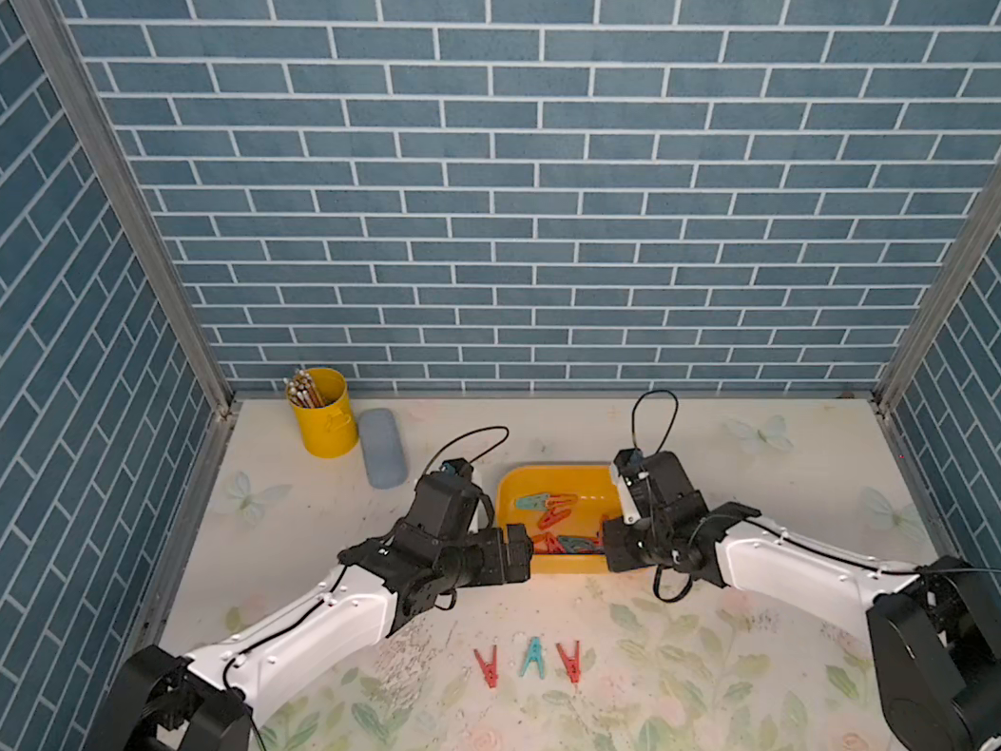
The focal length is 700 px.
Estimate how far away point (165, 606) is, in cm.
99.8
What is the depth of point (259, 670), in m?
0.48
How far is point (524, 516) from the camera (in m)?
1.07
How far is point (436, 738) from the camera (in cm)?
86.3
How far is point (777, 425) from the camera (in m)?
1.21
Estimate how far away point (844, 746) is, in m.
0.86
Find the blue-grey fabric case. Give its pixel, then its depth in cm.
(383, 453), 112.0 cm
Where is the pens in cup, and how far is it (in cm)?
(300, 390), 100.0 cm
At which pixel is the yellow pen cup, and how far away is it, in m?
(329, 429), 1.077 m
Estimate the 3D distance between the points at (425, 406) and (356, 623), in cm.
69.5
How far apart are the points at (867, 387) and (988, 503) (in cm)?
33.0
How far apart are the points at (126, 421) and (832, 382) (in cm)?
115.0
